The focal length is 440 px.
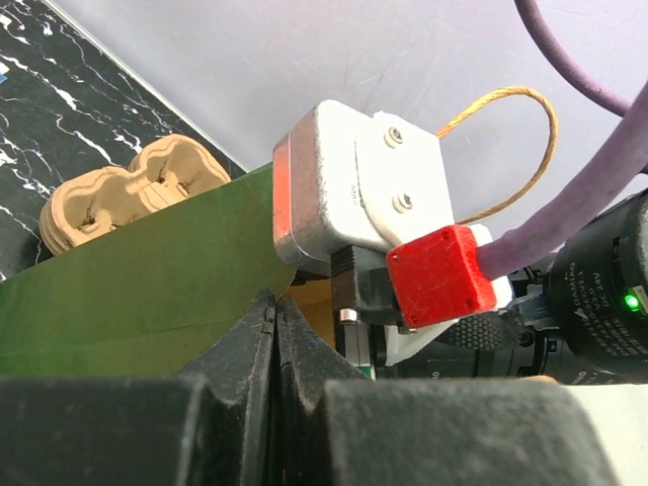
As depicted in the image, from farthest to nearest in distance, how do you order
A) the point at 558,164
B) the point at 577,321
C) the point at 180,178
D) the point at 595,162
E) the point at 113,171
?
the point at 558,164 → the point at 180,178 → the point at 113,171 → the point at 577,321 → the point at 595,162

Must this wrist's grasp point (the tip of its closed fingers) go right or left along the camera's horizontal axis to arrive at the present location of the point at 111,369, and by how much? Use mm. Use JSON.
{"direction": "left", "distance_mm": 79}

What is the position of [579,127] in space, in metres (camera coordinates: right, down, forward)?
(0.332, -0.152, 0.603)

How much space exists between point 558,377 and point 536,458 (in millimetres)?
174

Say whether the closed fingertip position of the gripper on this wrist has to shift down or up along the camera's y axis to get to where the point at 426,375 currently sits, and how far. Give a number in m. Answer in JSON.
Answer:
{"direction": "down", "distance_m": 0.032}

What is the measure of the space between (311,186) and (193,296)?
0.09m

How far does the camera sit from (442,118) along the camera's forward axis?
0.61 m

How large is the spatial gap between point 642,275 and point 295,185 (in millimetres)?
87

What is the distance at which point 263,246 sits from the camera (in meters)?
0.16

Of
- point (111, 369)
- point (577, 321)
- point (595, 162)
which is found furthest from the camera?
point (111, 369)

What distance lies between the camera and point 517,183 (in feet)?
2.22

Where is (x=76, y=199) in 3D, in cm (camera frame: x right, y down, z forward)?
(-21.0, -3.7, 35.2)

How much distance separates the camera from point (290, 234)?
4.35 inches

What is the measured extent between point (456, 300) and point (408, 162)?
44 mm

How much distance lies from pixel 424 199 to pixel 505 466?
0.09 m

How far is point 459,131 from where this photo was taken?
24.78 inches

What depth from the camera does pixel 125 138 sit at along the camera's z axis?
19.97 inches

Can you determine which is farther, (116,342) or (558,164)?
(558,164)

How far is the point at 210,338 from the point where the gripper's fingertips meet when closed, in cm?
3.5

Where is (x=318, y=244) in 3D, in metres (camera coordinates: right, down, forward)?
(-0.002, 0.000, 0.106)

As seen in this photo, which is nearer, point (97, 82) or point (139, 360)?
point (139, 360)

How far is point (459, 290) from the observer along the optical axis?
3.46 inches

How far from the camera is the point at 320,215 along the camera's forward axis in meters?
0.10

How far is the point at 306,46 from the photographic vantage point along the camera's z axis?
568 millimetres

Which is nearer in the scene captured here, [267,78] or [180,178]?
[180,178]

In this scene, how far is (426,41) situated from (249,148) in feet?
0.94

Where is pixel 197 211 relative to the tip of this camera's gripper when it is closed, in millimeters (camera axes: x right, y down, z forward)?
(-38, -33, 38)
